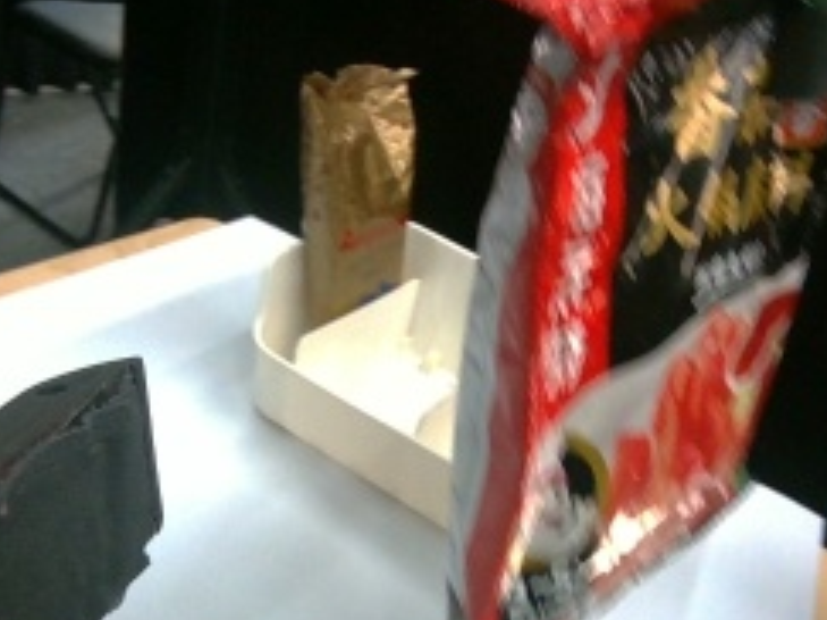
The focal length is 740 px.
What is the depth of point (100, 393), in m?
0.075
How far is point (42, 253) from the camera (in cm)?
161.3
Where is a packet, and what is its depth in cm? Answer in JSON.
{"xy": [355, 110], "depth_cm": 39.2}
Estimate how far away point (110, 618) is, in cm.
29.7
